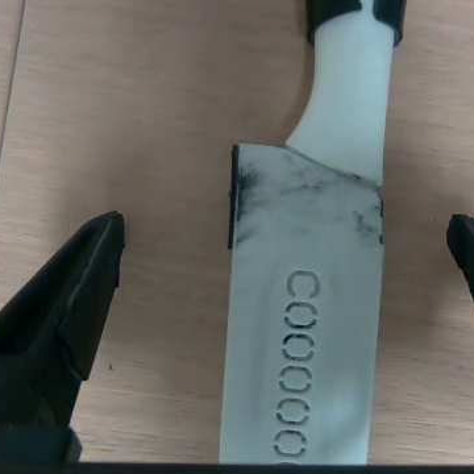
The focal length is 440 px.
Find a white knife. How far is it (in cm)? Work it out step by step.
Position in the image: (317, 329)
Edges: (230, 225), (383, 237)
Apparent span = sqrt((383 - 230)^2 + (237 - 225)^2) = 153 px
Real span ≈ 4.3 cm
Distance from the camera = focal length * real span / apparent span = 440 * 4.3 / 153 = 12.4 cm
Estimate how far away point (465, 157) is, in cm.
14.6
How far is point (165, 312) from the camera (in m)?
0.14
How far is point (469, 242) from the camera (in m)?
0.12
